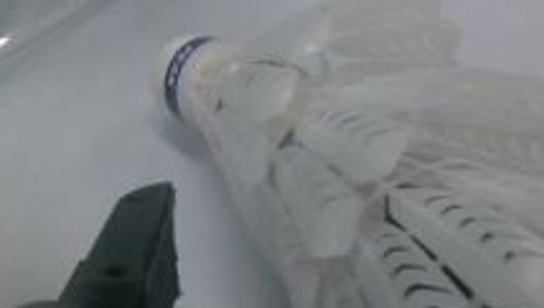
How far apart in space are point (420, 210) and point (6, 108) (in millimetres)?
151

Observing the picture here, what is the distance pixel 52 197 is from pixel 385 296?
0.374 ft

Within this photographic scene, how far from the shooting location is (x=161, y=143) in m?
0.16

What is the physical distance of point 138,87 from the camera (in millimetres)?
181

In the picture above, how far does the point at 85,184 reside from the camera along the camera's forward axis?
0.511 ft

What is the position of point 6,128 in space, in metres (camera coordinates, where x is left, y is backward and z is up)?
(0.087, -0.175, 0.008)

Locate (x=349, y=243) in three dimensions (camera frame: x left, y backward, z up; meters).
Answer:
(-0.010, -0.076, -0.012)

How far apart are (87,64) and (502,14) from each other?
138mm

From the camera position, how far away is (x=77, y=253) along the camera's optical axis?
14.0 centimetres

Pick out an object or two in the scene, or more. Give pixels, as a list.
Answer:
- white feather shuttlecock (354, 182)

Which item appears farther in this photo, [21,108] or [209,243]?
[21,108]

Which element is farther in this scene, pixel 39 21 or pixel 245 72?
pixel 39 21

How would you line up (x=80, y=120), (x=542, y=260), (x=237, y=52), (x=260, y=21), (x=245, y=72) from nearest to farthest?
1. (x=542, y=260)
2. (x=245, y=72)
3. (x=237, y=52)
4. (x=80, y=120)
5. (x=260, y=21)

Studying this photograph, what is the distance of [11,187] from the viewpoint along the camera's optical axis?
15.8 cm

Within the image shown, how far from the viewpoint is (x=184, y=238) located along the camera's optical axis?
0.14 meters

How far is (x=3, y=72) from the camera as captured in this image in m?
0.19

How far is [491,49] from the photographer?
17.5 cm
